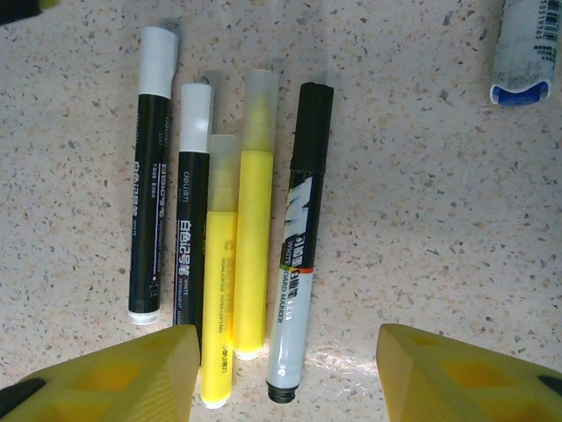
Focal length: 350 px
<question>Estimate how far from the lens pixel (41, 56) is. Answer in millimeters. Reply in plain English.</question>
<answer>The distance between the lens and pixel (41, 56) is 186 mm.</answer>
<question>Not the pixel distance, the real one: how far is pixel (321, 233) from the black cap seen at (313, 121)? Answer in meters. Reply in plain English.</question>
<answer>The Euclidean distance from pixel (321, 233) to the black cap seen at (313, 121) measures 0.051 m.</answer>
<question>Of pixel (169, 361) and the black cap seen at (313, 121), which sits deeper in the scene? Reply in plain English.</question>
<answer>In this photo, of pixel (169, 361) and the black cap seen at (313, 121), the more distant one is the black cap seen at (313, 121).</answer>
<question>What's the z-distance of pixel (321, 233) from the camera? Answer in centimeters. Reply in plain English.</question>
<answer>Pixel (321, 233) is at a depth of 16.3 cm.</answer>
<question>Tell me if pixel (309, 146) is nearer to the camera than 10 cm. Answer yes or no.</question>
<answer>no</answer>
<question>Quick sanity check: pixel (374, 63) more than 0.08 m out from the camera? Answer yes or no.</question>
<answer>yes</answer>
